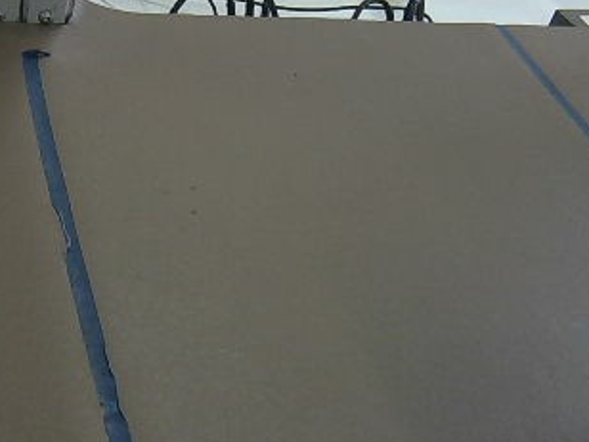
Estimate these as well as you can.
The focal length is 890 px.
**Question:** Determine whether the spot at pixel (x=18, y=79) or the spot at pixel (x=119, y=320) is closer to the camera.
**Answer:** spot at pixel (x=119, y=320)

**Question:** Distance, the spot at pixel (x=456, y=312) to the spot at pixel (x=408, y=182) (inches)? Just the number.
**Answer:** 4.4

**Question:** I need to know which is nearer the camera, the spot at pixel (x=301, y=397) or the spot at pixel (x=134, y=104).
**Answer:** spot at pixel (x=301, y=397)

**Question:** What depth would a depth sensor at the camera report for the spot at pixel (x=408, y=182) (inches)? Just the number.
**Answer:** 22.6

**Question:** Camera-to-spot at pixel (x=456, y=312) range (inches)? Just the number.
**Answer:** 19.5

**Question:** What's the spatial distance between the spot at pixel (x=18, y=79) and the spot at pixel (x=134, y=104) (inches)? Just the number.
**Answer:** 2.9

**Question:** What depth does the camera see the spot at pixel (x=165, y=88) at (inches)? Just the number.
**Answer:** 22.9

